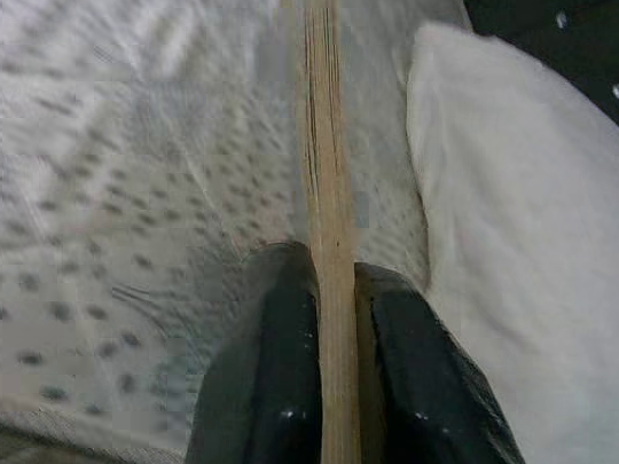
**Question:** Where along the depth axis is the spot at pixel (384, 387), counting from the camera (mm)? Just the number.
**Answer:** 63

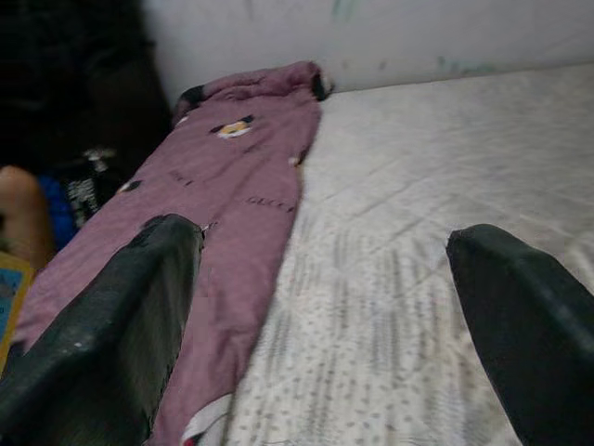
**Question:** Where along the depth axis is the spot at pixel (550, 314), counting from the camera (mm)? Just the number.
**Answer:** 65

